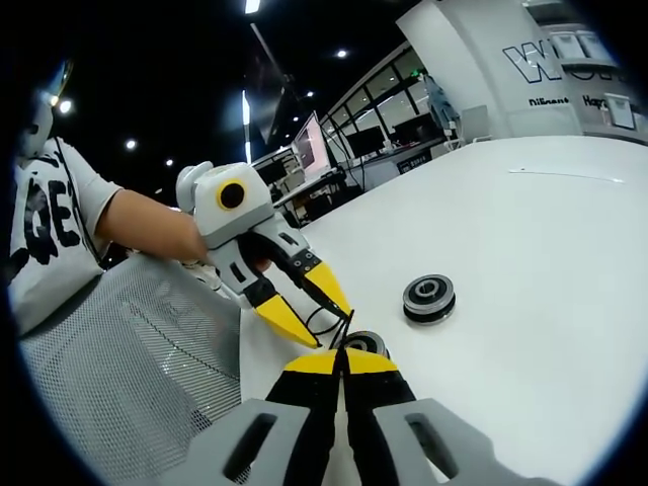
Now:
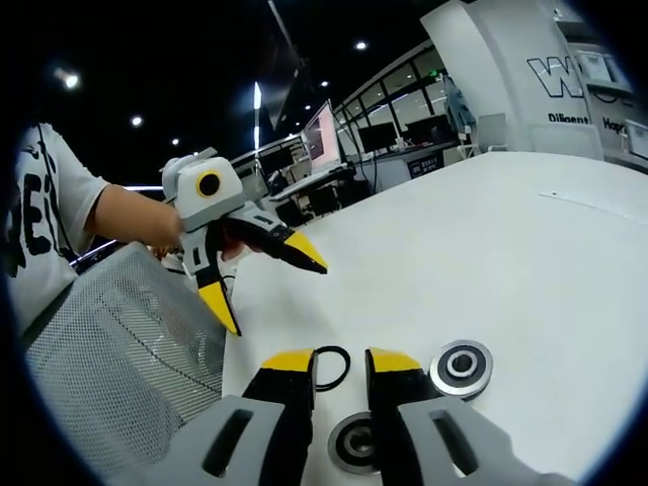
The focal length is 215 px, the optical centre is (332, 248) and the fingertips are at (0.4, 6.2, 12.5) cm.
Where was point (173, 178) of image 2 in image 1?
[189, 189]
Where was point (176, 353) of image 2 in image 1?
[194, 343]
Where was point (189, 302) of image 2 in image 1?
[208, 297]
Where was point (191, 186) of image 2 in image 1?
[211, 198]
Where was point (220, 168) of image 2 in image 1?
[243, 176]
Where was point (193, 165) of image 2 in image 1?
[211, 174]
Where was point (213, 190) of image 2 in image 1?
[236, 202]
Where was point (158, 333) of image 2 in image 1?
[177, 325]
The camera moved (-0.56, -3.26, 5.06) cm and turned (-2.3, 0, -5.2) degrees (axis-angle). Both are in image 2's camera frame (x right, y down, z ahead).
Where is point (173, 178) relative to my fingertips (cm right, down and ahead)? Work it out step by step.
Match in image 1: (189, 189)
Lens distortion: too large to triangulate
Estimated depth ≈ 17.6 cm
Right of the camera ≈ -17.2 cm
Down from the camera ≈ -7.5 cm
Offset = (right, down, depth) − fingertips = (-17.2, -7.5, 17.6) − (0.4, 6.2, 12.5) = (-17.6, -13.7, 5.1) cm
Between the fingers? no
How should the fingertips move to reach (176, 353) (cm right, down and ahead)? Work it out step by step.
Match in image 1: (194, 343)
Lens distortion: too large to triangulate
Estimated depth ≈ 17.1 cm
Right of the camera ≈ -17.5 cm
Down from the camera ≈ 11.9 cm
Offset = (right, down, depth) − fingertips = (-17.5, 11.9, 17.1) − (0.4, 6.2, 12.5) = (-17.9, 5.7, 4.6) cm
Between the fingers? no
